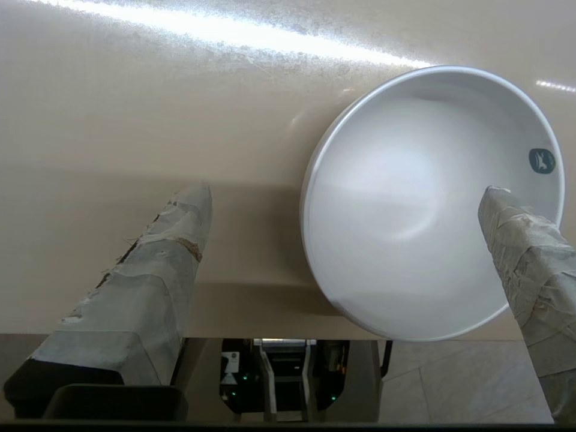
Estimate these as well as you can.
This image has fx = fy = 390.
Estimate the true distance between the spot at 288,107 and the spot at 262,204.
5.3 centimetres
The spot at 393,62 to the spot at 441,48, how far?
2.8 centimetres
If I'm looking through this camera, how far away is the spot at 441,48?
20.6 centimetres
